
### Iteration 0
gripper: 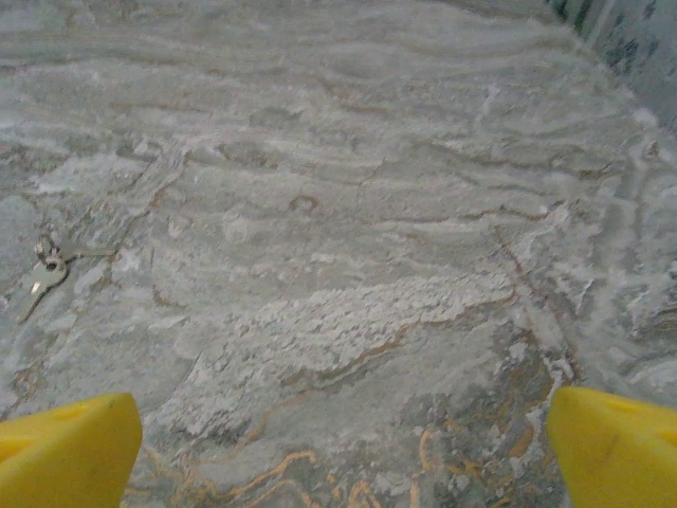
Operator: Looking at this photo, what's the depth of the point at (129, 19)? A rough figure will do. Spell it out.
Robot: Thirty centimetres.

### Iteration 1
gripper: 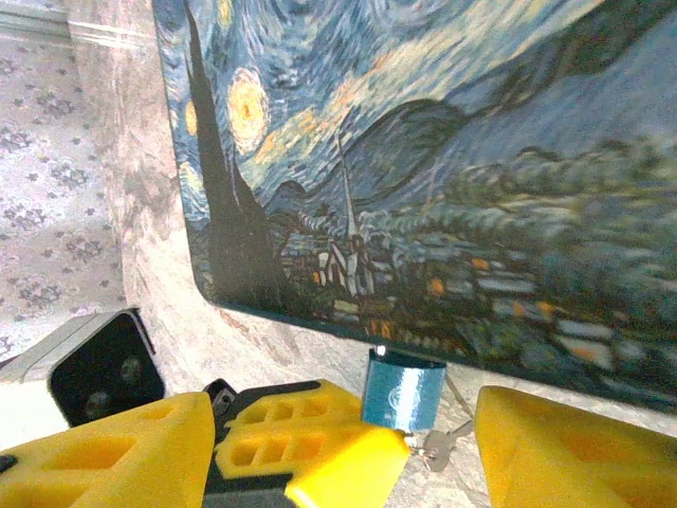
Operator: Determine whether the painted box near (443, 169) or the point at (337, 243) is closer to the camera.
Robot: The painted box near (443, 169).

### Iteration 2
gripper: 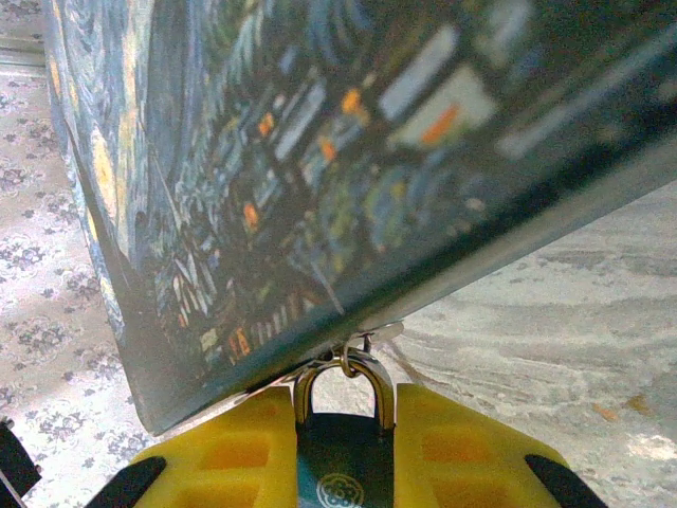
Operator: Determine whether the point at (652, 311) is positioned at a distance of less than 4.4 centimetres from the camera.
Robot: No.
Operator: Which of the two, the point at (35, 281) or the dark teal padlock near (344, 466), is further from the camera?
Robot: The point at (35, 281).
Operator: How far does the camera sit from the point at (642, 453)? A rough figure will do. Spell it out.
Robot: Nine centimetres.
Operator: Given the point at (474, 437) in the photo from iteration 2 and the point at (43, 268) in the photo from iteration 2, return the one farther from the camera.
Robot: The point at (43, 268) in the photo from iteration 2.

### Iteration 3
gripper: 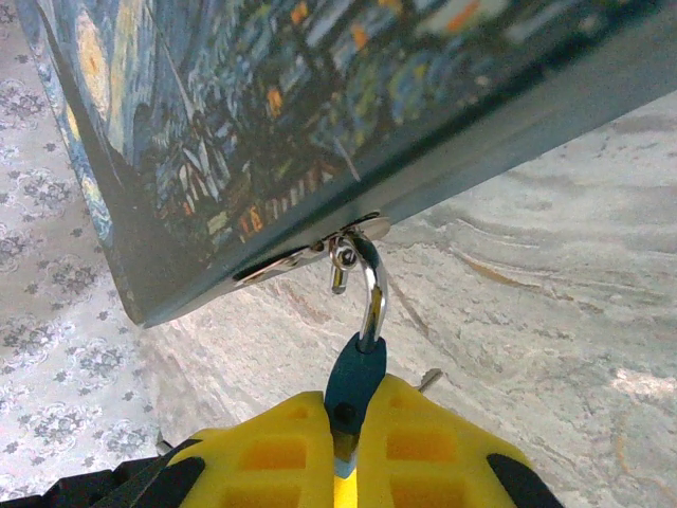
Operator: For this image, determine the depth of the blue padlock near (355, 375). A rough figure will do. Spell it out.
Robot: Nine centimetres.
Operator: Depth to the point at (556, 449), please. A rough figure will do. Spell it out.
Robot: Twelve centimetres.
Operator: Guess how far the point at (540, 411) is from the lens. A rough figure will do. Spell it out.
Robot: Twelve centimetres.
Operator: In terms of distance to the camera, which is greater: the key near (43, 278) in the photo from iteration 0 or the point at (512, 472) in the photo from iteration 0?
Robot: The key near (43, 278) in the photo from iteration 0.
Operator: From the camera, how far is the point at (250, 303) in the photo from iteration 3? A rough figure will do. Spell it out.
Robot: Twenty-four centimetres.

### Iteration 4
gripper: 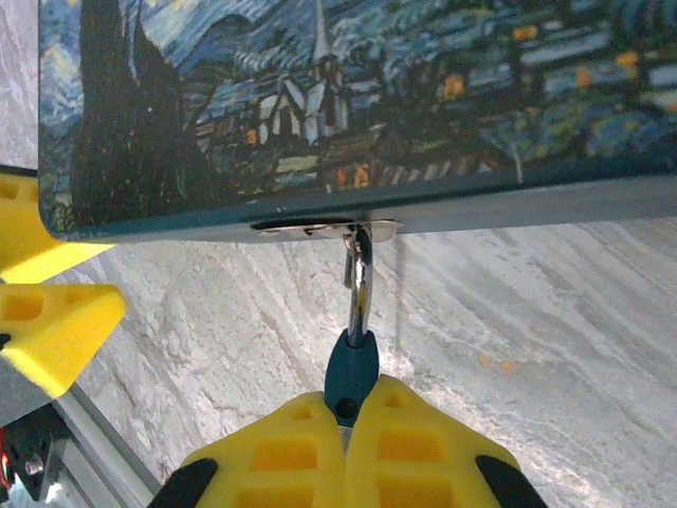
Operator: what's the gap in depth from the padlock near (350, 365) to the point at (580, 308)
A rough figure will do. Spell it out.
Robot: Three centimetres.
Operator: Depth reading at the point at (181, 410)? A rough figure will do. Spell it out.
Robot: Twenty-two centimetres.
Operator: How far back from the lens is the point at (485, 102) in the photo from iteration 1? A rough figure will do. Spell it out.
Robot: Seven centimetres.
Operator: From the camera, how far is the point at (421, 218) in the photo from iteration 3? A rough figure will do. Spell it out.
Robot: Thirteen centimetres.
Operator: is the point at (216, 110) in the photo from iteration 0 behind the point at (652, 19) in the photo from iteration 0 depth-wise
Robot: No.
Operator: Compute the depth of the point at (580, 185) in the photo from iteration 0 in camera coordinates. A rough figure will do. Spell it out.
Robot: Twenty-three centimetres.
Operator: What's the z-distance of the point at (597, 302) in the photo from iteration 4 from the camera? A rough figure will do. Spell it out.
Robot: Twelve centimetres.
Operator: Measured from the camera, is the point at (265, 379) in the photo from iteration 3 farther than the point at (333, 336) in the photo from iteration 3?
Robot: Yes.
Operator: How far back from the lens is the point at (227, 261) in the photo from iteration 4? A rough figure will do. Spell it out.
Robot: Twenty centimetres.
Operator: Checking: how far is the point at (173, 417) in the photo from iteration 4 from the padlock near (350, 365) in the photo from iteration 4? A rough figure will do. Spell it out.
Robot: Eighteen centimetres.
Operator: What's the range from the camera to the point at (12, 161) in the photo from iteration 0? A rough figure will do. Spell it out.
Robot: Twenty-three centimetres.
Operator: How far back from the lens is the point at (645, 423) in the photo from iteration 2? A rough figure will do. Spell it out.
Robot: Nine centimetres.
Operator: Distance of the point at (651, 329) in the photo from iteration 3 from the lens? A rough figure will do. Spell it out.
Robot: Nine centimetres.
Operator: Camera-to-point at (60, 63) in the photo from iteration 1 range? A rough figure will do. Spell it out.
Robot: Sixty-two centimetres.
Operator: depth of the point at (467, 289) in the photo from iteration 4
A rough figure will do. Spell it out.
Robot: Fourteen centimetres.
